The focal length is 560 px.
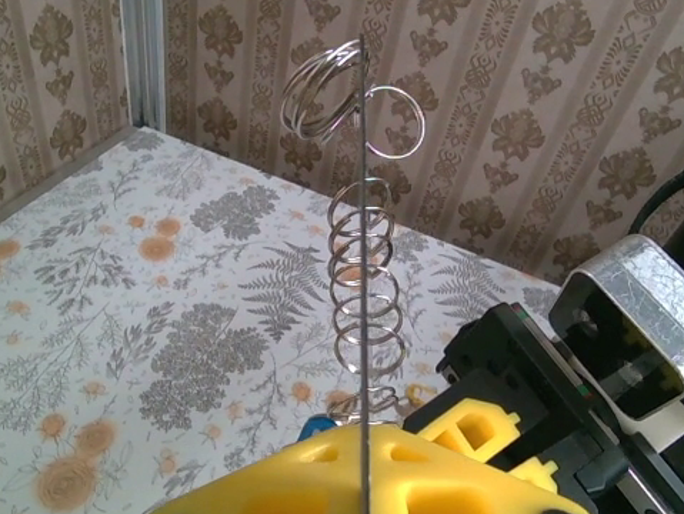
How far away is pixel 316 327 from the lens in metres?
0.618

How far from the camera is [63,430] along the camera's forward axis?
48.5 centimetres

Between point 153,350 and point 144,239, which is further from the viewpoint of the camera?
point 144,239

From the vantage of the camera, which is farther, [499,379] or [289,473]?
[499,379]

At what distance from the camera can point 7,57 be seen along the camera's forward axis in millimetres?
622

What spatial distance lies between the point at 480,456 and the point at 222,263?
52.3 cm

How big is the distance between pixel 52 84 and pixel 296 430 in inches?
20.74

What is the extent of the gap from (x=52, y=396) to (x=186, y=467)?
14.2cm

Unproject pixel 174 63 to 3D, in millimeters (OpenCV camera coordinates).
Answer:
(-249, -289, 826)

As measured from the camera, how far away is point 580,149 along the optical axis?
2.233 ft

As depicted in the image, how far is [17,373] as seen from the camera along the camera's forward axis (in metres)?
0.515

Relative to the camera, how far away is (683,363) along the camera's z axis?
136 millimetres

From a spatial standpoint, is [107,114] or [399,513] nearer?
[399,513]

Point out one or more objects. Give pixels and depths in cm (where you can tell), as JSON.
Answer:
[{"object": "keyring", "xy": [359, 261]}, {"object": "wall", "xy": [577, 32], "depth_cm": 60.6}]

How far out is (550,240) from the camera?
770 millimetres

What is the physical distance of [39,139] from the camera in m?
0.712

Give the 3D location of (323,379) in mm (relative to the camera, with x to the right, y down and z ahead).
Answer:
(-19, 124, 571)

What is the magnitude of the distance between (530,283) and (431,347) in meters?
0.197
